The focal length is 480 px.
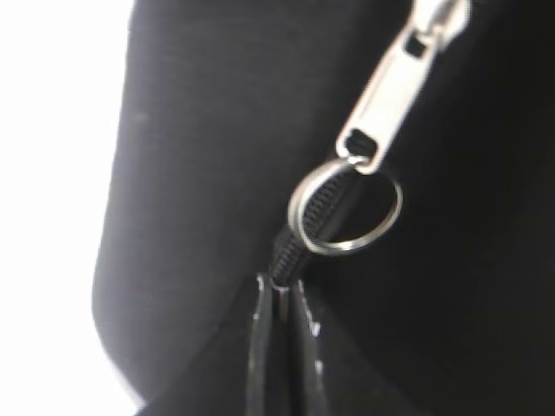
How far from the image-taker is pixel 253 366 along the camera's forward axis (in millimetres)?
81

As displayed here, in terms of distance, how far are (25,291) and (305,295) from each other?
98 millimetres

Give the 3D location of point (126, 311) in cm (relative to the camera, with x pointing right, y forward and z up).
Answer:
(-4.3, 14.1, -3.0)

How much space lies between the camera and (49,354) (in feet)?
0.459

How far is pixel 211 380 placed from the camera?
76 millimetres

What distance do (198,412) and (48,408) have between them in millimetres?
83

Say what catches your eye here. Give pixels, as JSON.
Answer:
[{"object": "silver ring", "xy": [346, 206]}]

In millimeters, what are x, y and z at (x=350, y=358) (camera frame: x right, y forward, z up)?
(12, 84, -25)

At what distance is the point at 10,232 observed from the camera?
0.170 meters

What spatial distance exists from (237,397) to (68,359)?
3.47 inches

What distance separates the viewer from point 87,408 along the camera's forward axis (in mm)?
131

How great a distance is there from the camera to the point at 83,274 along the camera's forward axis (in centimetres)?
16.2

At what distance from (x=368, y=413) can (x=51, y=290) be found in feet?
0.399

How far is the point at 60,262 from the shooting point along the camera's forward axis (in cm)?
16.4

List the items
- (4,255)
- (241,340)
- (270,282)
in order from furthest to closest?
(4,255)
(270,282)
(241,340)

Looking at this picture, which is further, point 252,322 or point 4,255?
point 4,255

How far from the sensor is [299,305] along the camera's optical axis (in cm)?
10.2
